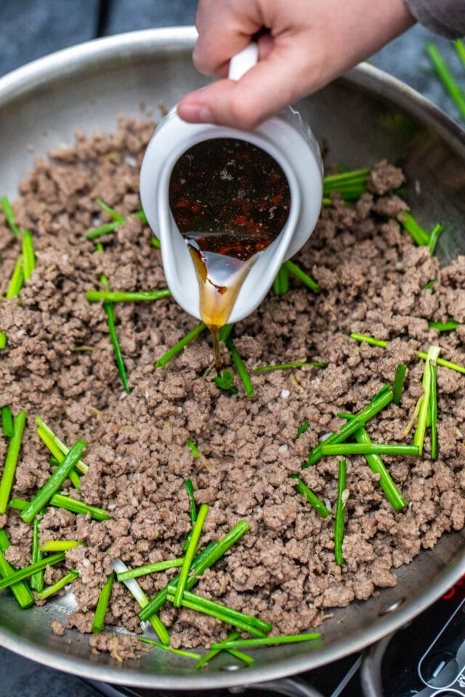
The depth at the white ceramic pitcher is 36.8 cm.
The sliced scallion located at (340, 514) lies at roughly 40.3 cm from the camera.
The depth of the green onion piece located at (113, 335) is 44.2 cm.
